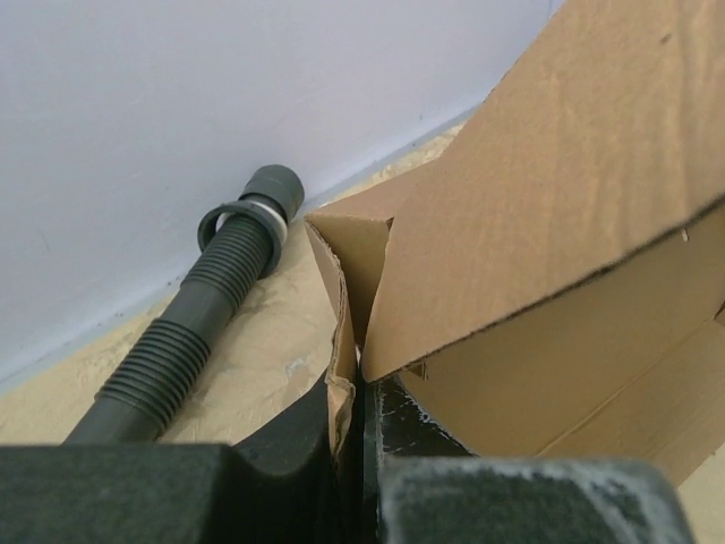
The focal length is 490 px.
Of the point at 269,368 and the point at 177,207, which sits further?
the point at 177,207

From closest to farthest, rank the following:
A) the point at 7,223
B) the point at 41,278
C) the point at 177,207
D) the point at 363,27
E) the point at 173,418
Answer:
the point at 173,418 → the point at 7,223 → the point at 41,278 → the point at 177,207 → the point at 363,27

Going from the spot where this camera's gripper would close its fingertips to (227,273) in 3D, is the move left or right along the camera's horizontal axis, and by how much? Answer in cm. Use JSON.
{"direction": "left", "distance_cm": 10.2}

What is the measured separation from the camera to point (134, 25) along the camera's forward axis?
0.358 meters

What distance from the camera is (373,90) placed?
20.90 inches

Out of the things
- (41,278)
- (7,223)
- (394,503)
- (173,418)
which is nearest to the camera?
(394,503)

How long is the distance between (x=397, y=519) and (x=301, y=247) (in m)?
0.424

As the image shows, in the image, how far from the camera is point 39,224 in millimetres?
373

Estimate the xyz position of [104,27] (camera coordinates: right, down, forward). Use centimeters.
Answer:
(-17.9, -17.0, 34.8)

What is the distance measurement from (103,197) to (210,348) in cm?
15.7

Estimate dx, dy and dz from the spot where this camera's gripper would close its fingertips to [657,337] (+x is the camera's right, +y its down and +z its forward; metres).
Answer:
(0.185, 0.015, 0.145)

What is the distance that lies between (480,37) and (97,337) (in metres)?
0.545

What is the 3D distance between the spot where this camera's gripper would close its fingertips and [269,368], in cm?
21.9

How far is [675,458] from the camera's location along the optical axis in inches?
10.31

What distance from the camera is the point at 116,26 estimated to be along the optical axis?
35.2 cm

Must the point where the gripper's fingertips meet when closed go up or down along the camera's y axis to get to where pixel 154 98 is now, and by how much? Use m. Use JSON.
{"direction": "up", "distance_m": 0.161}

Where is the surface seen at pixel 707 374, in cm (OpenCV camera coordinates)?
(21.6, 6.4, 28.9)

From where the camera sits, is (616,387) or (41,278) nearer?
(616,387)

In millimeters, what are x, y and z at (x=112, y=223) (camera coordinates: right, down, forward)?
(-203, -39, 408)

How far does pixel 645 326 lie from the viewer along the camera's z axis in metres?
0.286

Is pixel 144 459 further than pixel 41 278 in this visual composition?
No

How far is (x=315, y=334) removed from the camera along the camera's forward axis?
1.213 ft

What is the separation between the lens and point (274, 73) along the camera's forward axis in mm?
447

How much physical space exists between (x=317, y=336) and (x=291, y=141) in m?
0.218

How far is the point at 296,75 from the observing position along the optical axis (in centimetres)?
46.2

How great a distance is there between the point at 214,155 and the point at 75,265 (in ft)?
0.475

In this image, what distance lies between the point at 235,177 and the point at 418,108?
0.251 m
